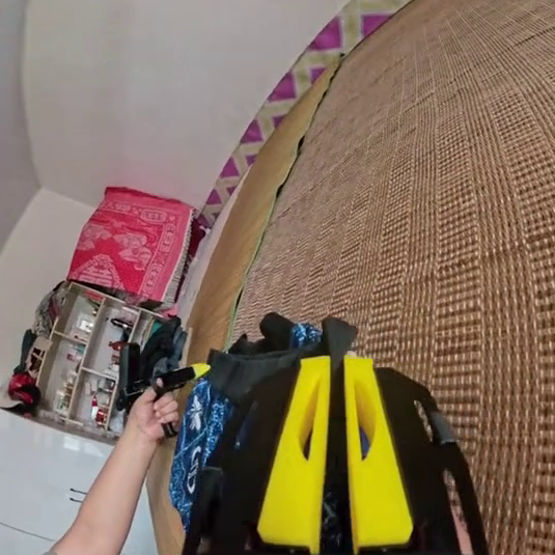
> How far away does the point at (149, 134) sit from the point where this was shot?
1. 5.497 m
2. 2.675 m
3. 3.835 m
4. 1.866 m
2
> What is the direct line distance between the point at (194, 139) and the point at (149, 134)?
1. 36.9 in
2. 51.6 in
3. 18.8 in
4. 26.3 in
3
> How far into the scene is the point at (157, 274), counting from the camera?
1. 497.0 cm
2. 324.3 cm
2
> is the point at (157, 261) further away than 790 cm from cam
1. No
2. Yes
1
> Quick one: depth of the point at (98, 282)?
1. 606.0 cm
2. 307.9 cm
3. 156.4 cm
2
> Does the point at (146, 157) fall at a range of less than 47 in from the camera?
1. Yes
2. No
2
